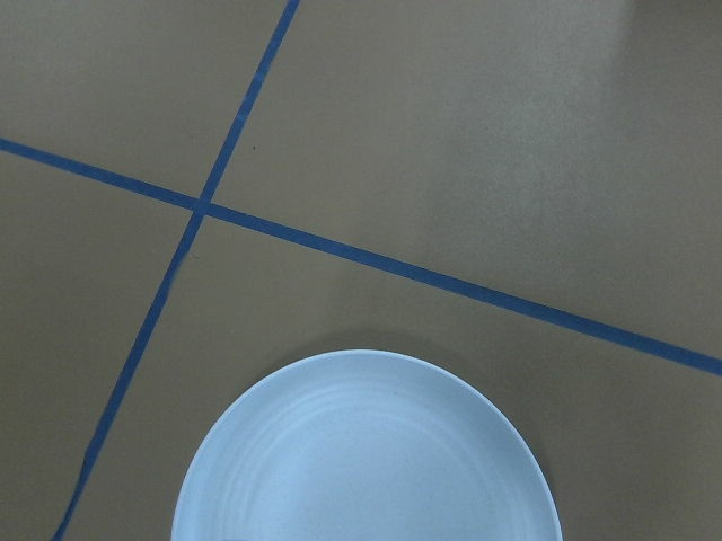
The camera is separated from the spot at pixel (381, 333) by 358 mm.
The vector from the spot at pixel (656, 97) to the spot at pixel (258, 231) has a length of 301 mm.
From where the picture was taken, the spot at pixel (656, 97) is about 371 mm away.
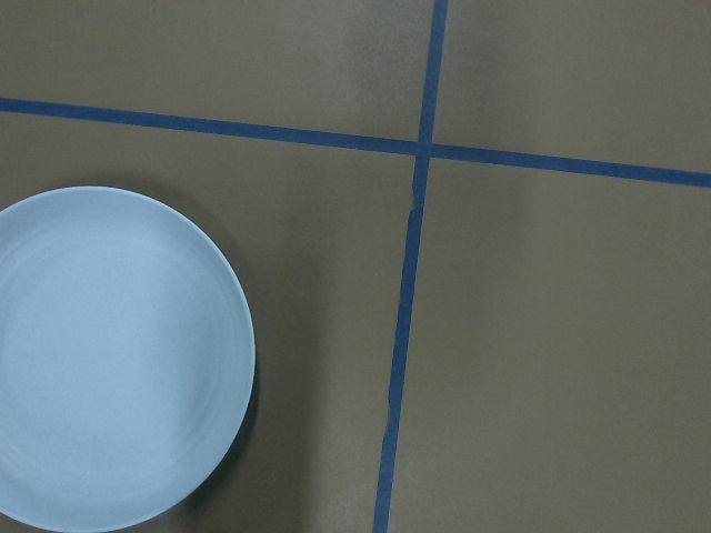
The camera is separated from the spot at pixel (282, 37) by 375 mm.
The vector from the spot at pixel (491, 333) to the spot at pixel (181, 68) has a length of 295 mm.
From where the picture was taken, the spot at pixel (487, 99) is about 372 mm away.
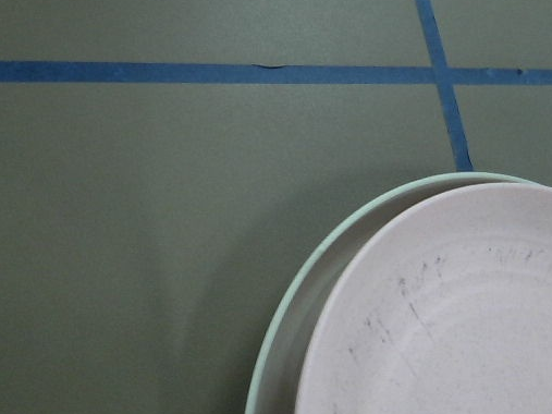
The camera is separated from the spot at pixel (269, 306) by 214 mm.
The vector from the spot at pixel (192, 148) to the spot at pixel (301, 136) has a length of 52 mm.
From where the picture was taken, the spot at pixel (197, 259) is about 212 mm away.
